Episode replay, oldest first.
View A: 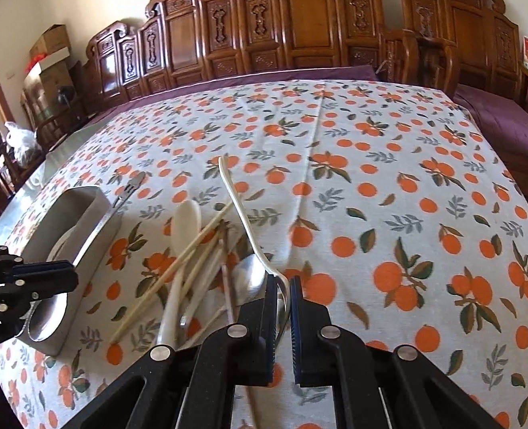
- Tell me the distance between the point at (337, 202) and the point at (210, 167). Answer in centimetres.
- 17.6 centimetres
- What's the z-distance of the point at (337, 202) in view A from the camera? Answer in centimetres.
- 23.5 centimetres
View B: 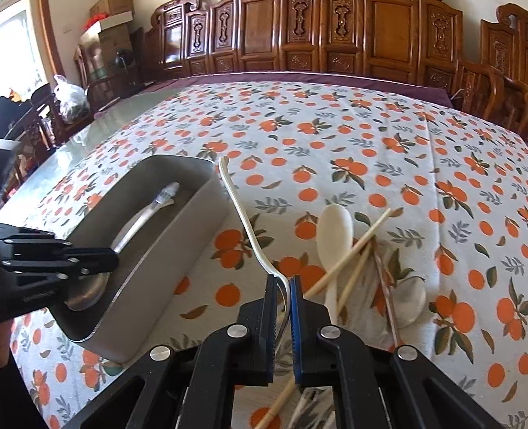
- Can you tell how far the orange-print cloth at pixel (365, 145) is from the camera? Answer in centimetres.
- 32.6 centimetres
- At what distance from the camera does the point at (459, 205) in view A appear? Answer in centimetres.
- 20.0 centimetres
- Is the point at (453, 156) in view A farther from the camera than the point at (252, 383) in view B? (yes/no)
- yes
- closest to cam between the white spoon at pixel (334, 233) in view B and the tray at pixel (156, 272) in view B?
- the tray
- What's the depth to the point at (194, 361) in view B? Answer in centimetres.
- 7.0 centimetres
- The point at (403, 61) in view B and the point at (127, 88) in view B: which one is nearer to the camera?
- the point at (403, 61) in view B
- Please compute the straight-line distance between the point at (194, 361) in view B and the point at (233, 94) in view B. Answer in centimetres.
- 61.3 centimetres
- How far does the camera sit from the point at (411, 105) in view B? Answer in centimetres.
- 43.2 centimetres
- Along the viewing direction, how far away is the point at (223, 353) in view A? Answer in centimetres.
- 6.8 centimetres
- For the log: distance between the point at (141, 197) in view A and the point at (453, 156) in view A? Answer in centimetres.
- 43.3 centimetres
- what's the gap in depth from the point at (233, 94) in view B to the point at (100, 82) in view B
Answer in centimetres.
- 73.7 centimetres
